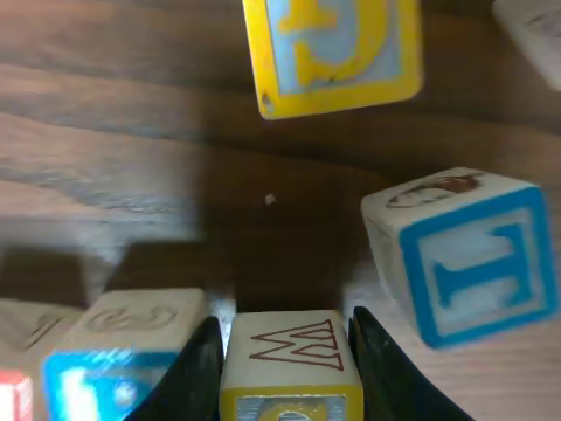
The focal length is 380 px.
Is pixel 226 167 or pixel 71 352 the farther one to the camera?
pixel 226 167

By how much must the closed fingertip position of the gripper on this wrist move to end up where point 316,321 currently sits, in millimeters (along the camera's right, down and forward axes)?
(10, -6, 2)

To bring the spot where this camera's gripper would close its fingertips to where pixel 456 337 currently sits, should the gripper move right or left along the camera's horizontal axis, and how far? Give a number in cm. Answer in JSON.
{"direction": "right", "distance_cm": 3.8}

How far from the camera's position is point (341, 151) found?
0.10 meters

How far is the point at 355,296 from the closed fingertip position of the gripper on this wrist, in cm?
2.9

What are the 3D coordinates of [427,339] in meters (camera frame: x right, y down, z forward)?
(0.031, 0.027, 0.080)

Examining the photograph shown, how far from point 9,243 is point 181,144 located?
56mm

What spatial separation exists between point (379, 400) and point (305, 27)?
68 millimetres

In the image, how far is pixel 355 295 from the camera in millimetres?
110

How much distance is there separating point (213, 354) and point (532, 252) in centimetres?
6.9

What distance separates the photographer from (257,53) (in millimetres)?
67

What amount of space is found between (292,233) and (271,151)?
0.02m

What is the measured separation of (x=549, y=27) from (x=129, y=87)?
0.328 ft

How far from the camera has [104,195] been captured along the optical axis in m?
0.10

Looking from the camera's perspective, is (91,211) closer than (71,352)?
No

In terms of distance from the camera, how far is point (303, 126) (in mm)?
99

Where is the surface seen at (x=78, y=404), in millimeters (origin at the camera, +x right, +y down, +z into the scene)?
(-43, 41, 79)

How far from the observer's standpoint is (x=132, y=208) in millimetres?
102

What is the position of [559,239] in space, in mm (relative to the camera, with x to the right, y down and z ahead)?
(81, 8, 109)

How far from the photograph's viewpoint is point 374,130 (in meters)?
0.10

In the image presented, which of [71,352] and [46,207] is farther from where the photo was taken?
[46,207]

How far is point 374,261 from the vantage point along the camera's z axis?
0.11 metres

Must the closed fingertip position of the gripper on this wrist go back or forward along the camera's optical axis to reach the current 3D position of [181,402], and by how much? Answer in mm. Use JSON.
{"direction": "back", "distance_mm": 35}

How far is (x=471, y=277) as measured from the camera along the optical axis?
3.05 inches
